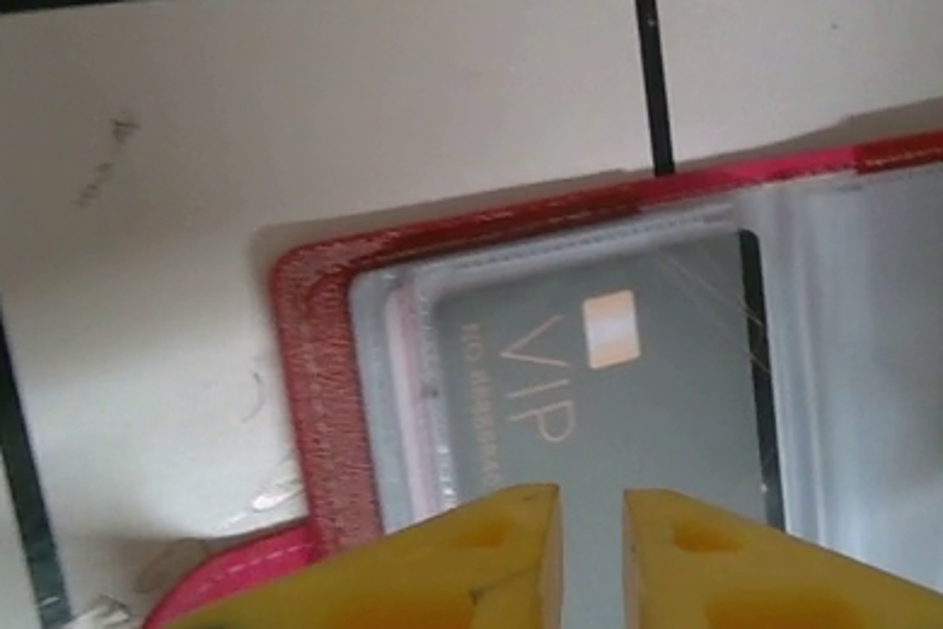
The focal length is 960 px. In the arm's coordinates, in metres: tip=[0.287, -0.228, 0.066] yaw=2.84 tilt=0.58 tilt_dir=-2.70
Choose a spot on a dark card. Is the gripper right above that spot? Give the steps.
Dark card: pixel (596, 388)
Where the gripper would land: (427, 384)
Error right in the picture ≈ 0.026 m
Error up in the picture ≈ -0.002 m
Picture right, in the arm's axes = (cos(yaw), sin(yaw)) = (cos(2.84), sin(2.84)) = (-0.955, 0.297)
Picture up, in the arm's axes = (-sin(yaw), cos(yaw)) = (-0.297, -0.955)
Move = error right × picture right + error up × picture up = 0.026 × (-0.955, 0.297) + (-0.002) × (-0.297, -0.955) = (-0.024, 0.010) m
Goal = tip + move = (0.287, -0.228) + (-0.024, 0.010) = (0.263, -0.218) m
Distance to move = √((-0.024)² + 0.010²) = 0.026 m
Lined up (within 0.02 m)? 0.026 ≥ 0.02, so no
